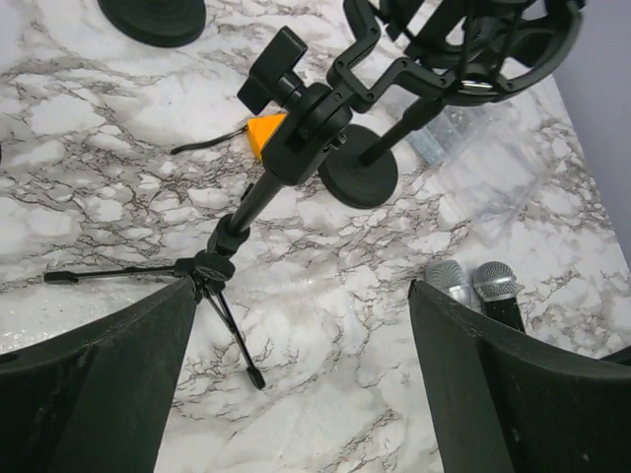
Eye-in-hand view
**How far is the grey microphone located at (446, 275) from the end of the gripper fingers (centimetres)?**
32.8 centimetres

